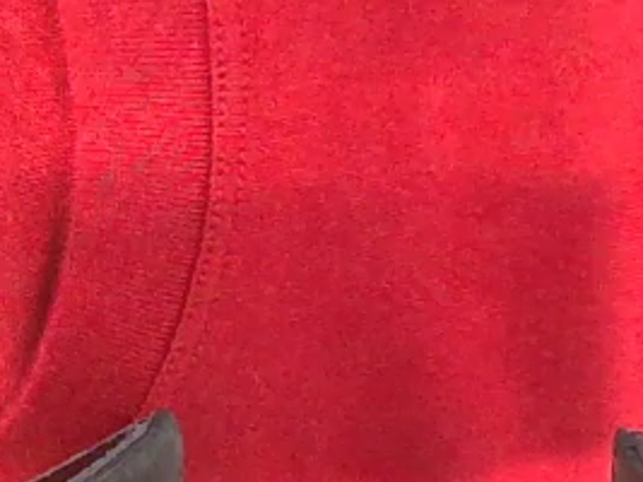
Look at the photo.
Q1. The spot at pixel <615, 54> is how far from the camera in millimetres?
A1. Approx. 154 mm

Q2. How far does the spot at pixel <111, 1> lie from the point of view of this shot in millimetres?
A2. Approx. 136 mm

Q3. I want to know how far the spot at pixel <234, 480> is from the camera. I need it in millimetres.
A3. Approx. 161 mm

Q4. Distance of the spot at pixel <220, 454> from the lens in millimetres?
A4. Approx. 158 mm

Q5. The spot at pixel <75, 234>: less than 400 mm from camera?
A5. Yes

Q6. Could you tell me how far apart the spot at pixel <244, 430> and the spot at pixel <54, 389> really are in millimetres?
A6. Approx. 31 mm

